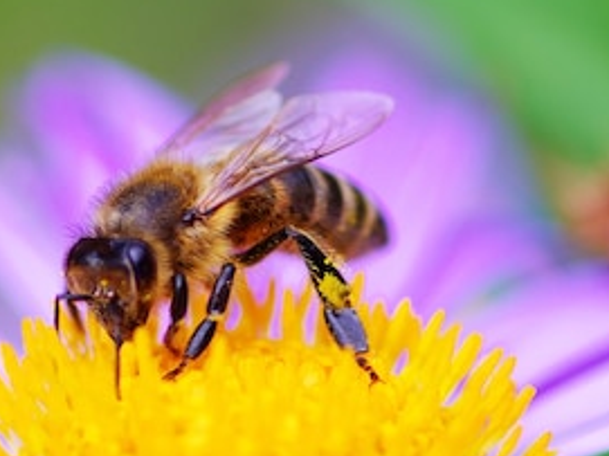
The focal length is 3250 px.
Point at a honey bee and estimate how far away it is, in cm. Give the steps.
Pixel: (232, 214)
Edge pixels: (57, 317), (389, 111)
Apparent size = sqrt((389 - 57)**2 + (317 - 111)**2) = 391 px
True size ~ 1.4 cm
Depth = focal length * true size / apparent size = 3250 * 1.4 / 391 = 11.6 cm
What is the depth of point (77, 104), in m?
0.130
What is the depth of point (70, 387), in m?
0.108
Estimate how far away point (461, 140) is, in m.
0.127
